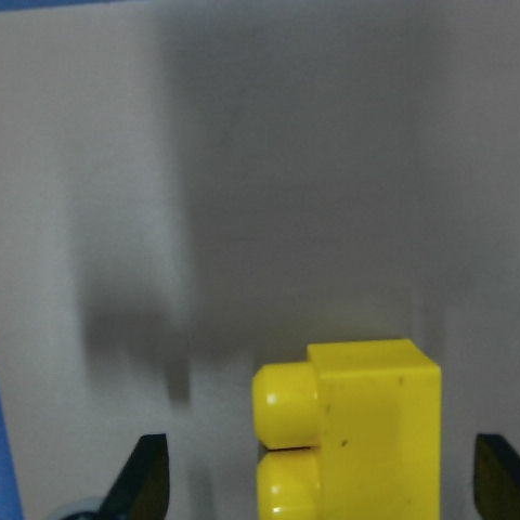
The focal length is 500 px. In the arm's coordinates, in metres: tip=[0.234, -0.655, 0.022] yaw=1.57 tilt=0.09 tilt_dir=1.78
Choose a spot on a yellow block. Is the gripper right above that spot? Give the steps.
Yellow block: pixel (369, 432)
Going straight down, the gripper lands at: (324, 442)
Offset right in the image ≈ 0.013 m
Offset up in the image ≈ 0.007 m
Image right, in the arm's axes = (cos(yaw), sin(yaw)) = (cos(1.57), sin(1.57)) = (0.001, 1.000)
Image up, in the arm's axes = (-sin(yaw), cos(yaw)) = (-1.000, 0.001)
Move = offset right × image right + offset up × image up = 0.013 × (0.001, 1.000) + 0.007 × (-1.000, 0.001) = (-0.007, 0.013) m
Goal = tip + move = (0.234, -0.655) + (-0.007, 0.013) = (0.227, -0.642) m
Distance to move = √((-0.007)² + 0.013²) = 0.015 m
Lined up (within 0.02 m)? 0.015 < 0.02, so yes
